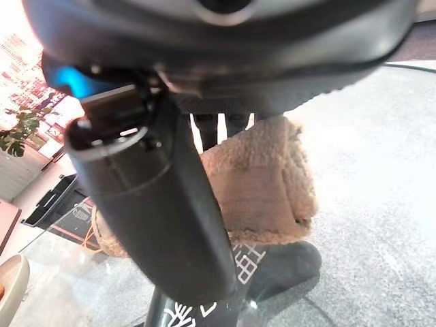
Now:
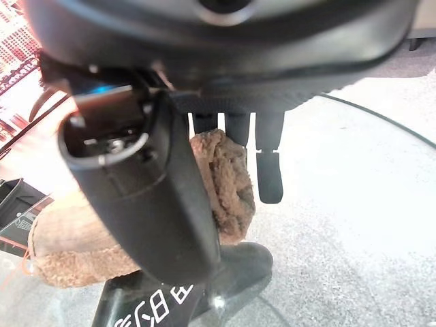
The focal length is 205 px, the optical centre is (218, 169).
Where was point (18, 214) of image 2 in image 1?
[75, 205]
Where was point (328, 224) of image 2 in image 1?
[386, 224]
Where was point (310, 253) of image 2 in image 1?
[366, 255]
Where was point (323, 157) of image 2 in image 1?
[379, 150]
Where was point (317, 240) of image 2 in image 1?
[373, 241]
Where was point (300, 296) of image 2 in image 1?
[353, 300]
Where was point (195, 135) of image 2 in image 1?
hidden
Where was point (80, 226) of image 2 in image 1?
hidden
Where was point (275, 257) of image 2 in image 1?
[323, 258]
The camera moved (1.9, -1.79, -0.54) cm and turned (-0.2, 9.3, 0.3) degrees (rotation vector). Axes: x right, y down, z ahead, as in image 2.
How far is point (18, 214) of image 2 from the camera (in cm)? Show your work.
Same point in image 1: (75, 205)
Lens distortion: small
Without the rotation = (75, 205) rotated by (0.2, -9.3, -0.3) degrees = (19, 210)
Disparity in y = 210 - 214 = -4 px, too small to triangulate
Depth by eye ≈ 67.6 cm
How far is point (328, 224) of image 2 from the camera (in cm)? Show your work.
Same point in image 1: (386, 224)
Lens distortion: small
Without the rotation = (386, 224) rotated by (0.2, -9.3, -0.3) degrees = (337, 217)
Disparity in x = 337 - 328 = 9 px, too small to triangulate
Depth by eye ≈ 46.4 cm
